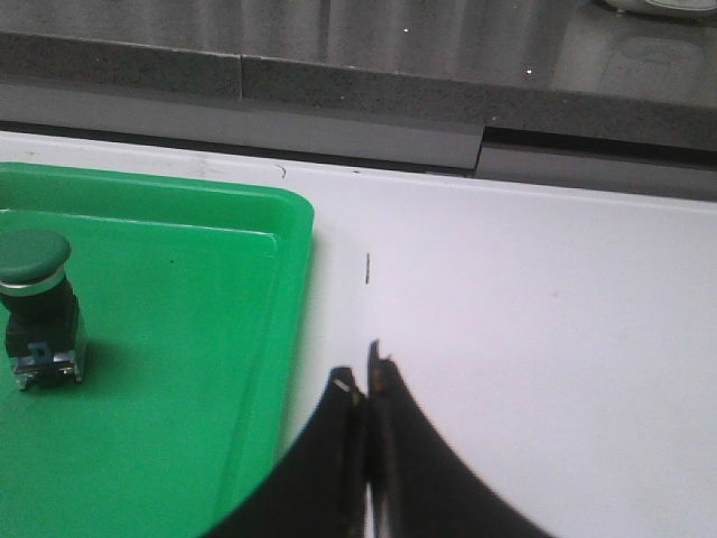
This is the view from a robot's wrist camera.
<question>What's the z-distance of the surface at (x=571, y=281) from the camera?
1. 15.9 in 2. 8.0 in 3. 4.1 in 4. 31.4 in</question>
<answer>1.</answer>
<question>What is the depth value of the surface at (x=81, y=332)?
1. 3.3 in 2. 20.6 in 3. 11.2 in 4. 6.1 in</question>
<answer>3.</answer>
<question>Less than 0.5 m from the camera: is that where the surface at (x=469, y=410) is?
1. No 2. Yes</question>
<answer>2.</answer>
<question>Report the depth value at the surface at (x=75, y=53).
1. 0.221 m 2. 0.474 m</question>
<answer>2.</answer>
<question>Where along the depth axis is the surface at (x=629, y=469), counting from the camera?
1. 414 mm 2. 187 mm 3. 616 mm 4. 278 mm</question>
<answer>4.</answer>
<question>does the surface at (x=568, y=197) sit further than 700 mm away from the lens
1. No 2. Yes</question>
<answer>1.</answer>
